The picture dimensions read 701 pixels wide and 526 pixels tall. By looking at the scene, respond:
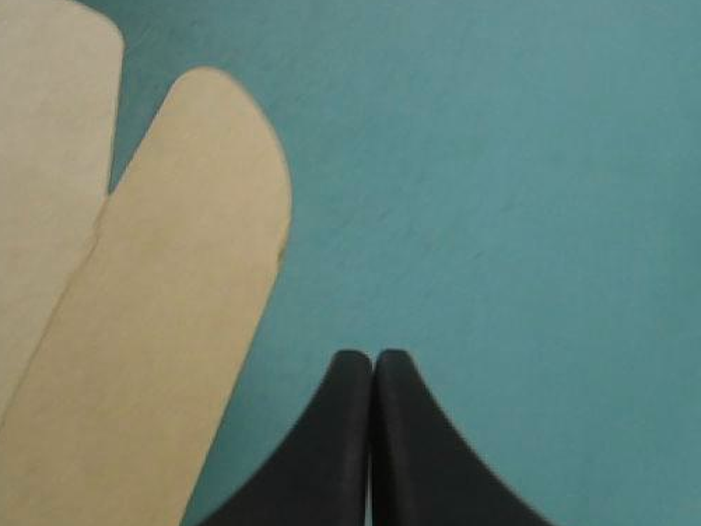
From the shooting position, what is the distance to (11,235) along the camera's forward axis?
36.6cm

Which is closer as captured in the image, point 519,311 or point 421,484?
point 421,484

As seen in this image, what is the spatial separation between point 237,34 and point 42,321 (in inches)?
7.78

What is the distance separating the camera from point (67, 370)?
36.3 cm

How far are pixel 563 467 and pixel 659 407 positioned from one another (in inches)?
3.10

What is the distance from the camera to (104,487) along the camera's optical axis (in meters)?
0.359

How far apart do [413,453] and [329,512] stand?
0.016m

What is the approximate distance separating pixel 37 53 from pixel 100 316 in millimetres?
151

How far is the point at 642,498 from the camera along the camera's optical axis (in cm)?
43.1

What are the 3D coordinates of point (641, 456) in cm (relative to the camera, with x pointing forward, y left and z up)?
(43.6, -18.0, -11.9)

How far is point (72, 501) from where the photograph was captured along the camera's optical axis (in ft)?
1.163

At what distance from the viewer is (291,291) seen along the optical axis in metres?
0.398

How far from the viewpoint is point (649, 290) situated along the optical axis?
457 mm

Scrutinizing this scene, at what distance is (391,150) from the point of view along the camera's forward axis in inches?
16.88

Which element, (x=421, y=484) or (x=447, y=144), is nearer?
(x=421, y=484)

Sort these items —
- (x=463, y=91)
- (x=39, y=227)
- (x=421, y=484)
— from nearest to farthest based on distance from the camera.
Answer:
(x=421, y=484), (x=39, y=227), (x=463, y=91)

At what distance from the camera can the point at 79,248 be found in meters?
0.373

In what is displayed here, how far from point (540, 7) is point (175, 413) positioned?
35.7 centimetres

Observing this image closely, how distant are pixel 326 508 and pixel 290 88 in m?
0.370

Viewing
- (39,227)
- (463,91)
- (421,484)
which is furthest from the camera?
(463,91)

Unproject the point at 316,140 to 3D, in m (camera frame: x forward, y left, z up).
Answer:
(0.418, 0.021, 0.075)

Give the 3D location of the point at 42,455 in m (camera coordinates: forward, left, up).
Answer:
(0.354, 0.152, -0.094)

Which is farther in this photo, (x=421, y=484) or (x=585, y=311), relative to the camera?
(x=585, y=311)
